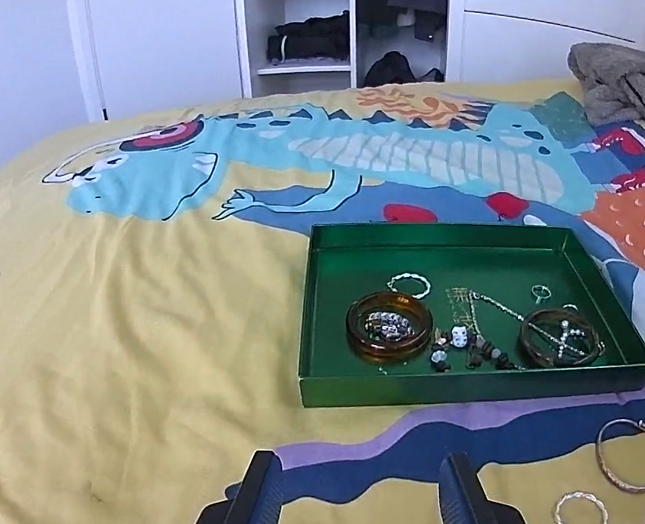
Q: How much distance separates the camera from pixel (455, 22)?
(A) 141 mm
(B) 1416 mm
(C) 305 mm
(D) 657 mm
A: B
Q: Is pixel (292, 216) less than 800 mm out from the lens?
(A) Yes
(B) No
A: A
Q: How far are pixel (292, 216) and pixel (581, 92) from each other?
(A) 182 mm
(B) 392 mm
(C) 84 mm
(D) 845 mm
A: D
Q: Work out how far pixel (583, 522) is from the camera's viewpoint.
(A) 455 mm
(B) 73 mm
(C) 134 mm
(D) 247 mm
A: D
